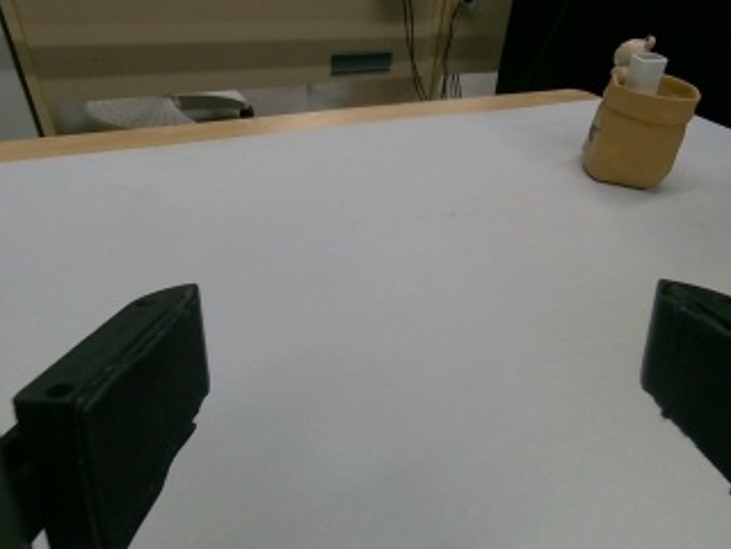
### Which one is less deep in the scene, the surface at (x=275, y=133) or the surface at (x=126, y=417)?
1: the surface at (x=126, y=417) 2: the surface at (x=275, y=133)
1

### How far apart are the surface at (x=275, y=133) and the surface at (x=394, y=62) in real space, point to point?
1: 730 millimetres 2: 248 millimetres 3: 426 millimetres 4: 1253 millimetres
4

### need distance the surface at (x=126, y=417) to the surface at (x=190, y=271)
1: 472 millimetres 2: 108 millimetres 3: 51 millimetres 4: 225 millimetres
4

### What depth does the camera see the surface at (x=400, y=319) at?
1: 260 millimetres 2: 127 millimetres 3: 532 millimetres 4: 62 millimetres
1

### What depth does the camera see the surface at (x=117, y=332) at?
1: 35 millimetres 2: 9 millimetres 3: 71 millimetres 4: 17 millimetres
3

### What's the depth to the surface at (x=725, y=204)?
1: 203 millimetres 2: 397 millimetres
2

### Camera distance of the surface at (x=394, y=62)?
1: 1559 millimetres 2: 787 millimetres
1

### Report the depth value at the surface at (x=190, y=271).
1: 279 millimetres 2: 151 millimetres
1

